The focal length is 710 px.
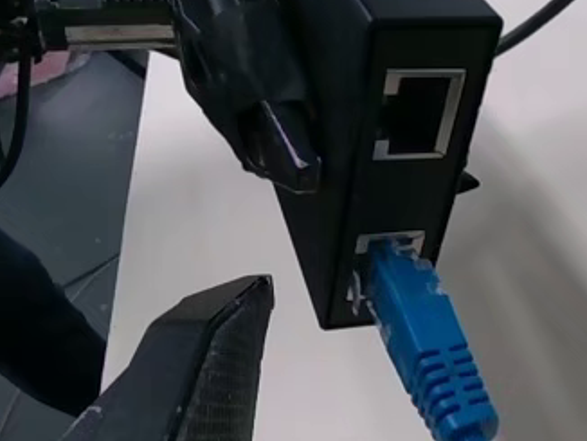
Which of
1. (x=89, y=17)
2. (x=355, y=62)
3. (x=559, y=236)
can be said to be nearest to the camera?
(x=355, y=62)

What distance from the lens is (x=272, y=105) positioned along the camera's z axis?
119 mm

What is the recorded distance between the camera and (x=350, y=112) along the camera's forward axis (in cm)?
10.6

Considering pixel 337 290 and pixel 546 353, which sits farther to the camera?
pixel 546 353

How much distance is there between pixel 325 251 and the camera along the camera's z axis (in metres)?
0.123

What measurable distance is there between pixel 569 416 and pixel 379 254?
11.5 cm

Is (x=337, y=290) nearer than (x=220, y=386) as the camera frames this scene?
No

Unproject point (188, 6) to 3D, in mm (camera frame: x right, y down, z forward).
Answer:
(-19, -39, 132)

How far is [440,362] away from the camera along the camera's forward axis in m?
0.102

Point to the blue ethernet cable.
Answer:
(433, 351)

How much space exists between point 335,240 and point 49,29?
0.291 ft

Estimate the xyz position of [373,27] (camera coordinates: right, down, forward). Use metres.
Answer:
(0.011, -0.026, 0.096)

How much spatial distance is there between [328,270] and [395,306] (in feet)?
0.053

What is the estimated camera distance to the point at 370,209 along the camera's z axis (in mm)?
114

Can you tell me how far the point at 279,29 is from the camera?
123mm

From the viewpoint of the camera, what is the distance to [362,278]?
122 millimetres

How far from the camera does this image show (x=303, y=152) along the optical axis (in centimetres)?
11.6
